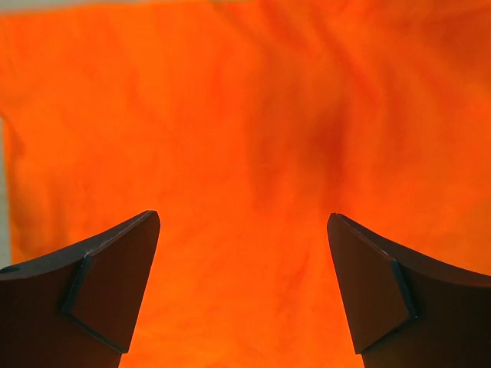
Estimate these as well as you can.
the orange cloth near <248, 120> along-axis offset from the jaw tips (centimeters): 12.9
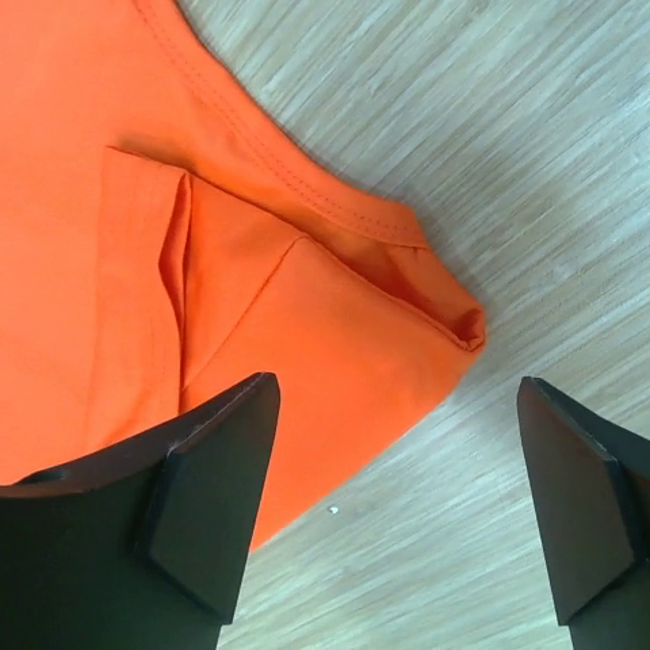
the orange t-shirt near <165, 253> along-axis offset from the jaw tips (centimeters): 8.0
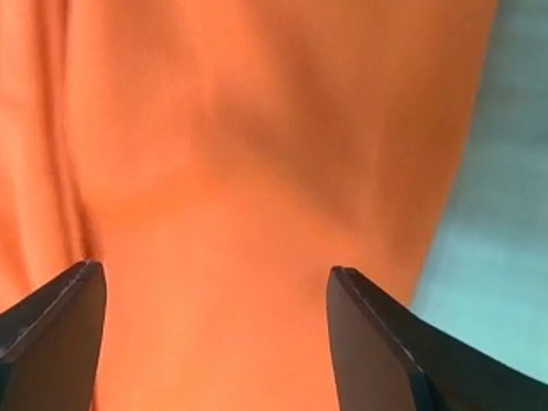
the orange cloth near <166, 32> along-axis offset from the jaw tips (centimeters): 6.6
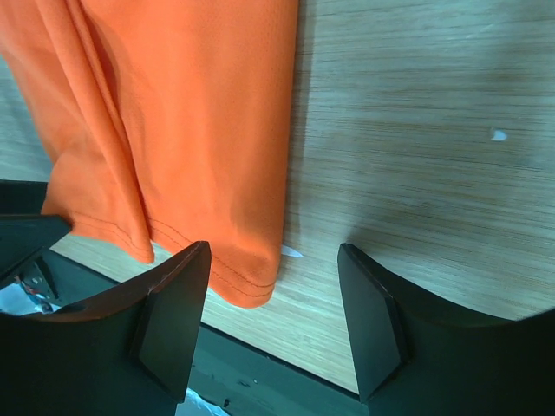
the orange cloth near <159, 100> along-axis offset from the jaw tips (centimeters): 5.7
